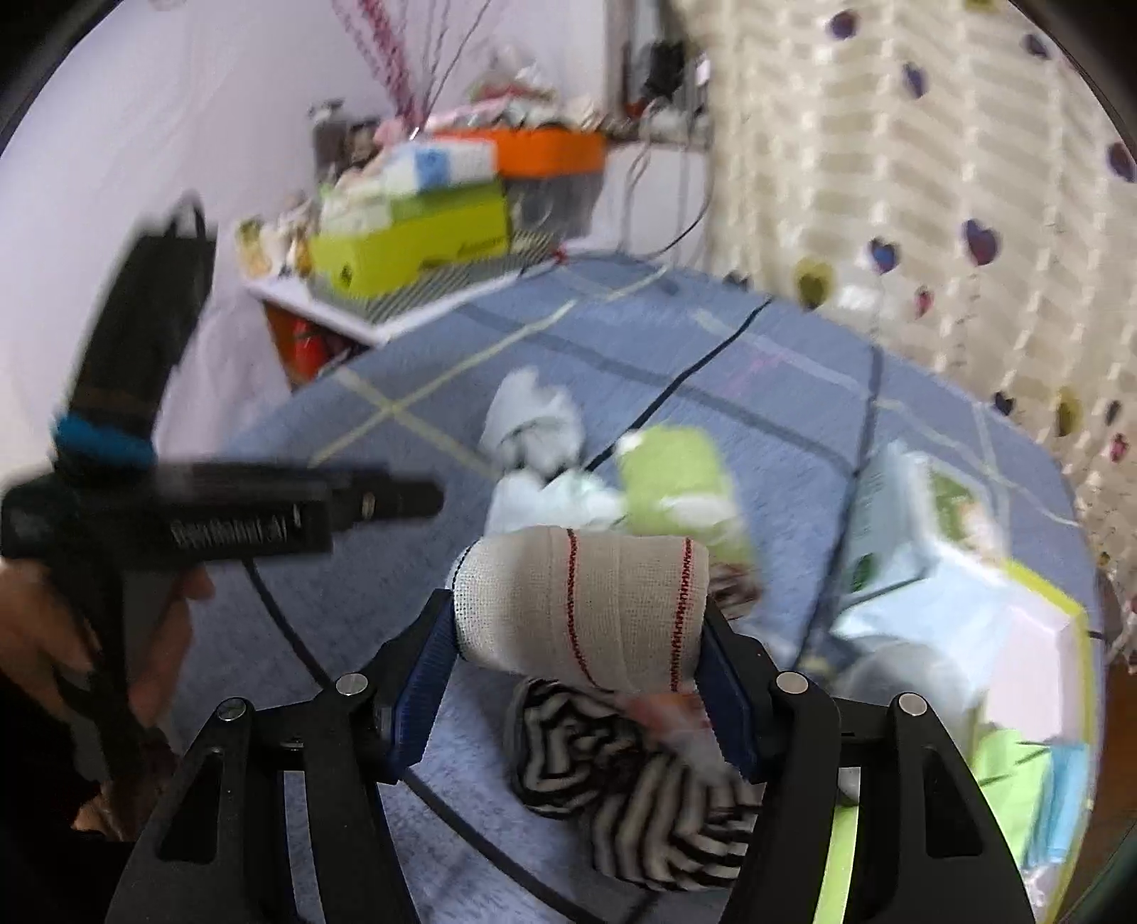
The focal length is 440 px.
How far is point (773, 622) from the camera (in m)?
0.20
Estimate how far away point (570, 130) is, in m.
0.52
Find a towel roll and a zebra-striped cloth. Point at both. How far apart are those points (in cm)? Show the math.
Towel roll: at (590, 610), depth ≈ 10.3 cm
Zebra-striped cloth: at (661, 829), depth ≈ 11.2 cm
Offset in the image plane ≈ 9.1 cm
Depth offset = 11.2 − 10.3 = 0.9 cm
Distance = √(offset in the image plane² + depth offset²) = √(9.1² + 0.9²) = 9.1 cm
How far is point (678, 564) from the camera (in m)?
0.10
